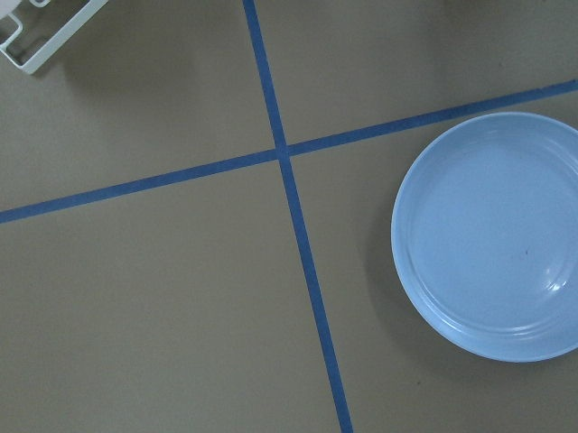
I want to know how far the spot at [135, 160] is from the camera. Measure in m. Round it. 0.37
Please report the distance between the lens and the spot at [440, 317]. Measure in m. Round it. 0.35
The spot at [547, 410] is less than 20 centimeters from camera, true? nope
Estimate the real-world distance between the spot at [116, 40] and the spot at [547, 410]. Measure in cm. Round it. 50
